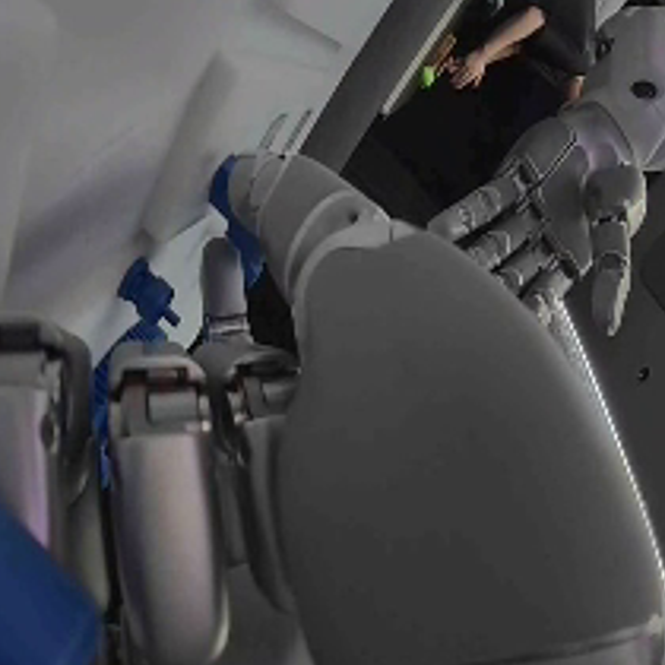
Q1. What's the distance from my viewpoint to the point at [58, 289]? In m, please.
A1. Approximately 0.095m

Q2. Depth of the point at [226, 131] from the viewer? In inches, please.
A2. Approximately 4.6in

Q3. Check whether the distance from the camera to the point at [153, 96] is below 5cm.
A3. No

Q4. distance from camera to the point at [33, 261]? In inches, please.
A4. Approximately 3.1in

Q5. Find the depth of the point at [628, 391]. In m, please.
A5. Approximately 2.033m

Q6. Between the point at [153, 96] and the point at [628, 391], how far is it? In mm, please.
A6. Approximately 2596mm

